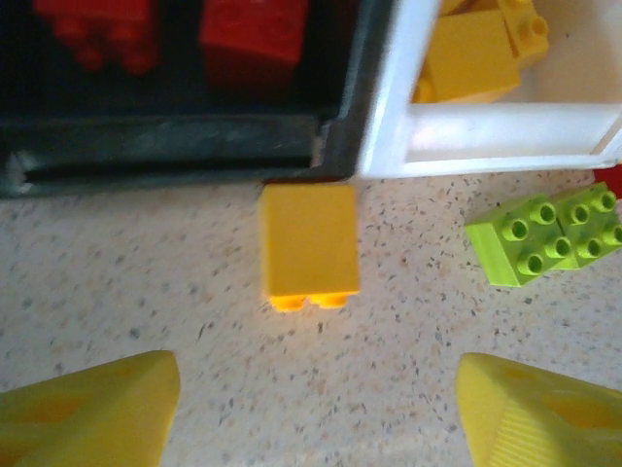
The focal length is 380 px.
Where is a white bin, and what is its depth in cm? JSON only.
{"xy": [505, 136], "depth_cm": 13.8}
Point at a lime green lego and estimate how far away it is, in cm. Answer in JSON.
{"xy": [549, 236], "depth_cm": 16.4}
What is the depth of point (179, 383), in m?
0.09
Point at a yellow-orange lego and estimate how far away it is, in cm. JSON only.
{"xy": [309, 241], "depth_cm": 12.8}
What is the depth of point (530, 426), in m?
0.06
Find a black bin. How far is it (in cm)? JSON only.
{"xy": [165, 146], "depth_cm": 11.4}
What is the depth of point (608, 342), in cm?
19.0
